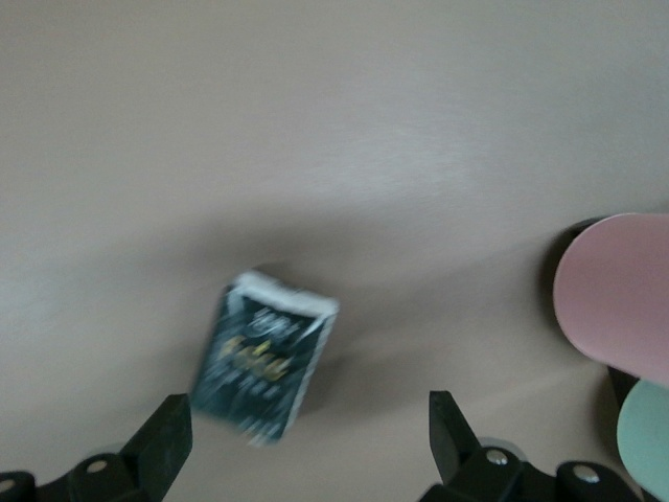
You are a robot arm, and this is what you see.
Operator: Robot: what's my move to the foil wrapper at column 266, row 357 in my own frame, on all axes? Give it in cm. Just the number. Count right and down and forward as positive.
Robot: [-2.4, -0.3, 3.9]
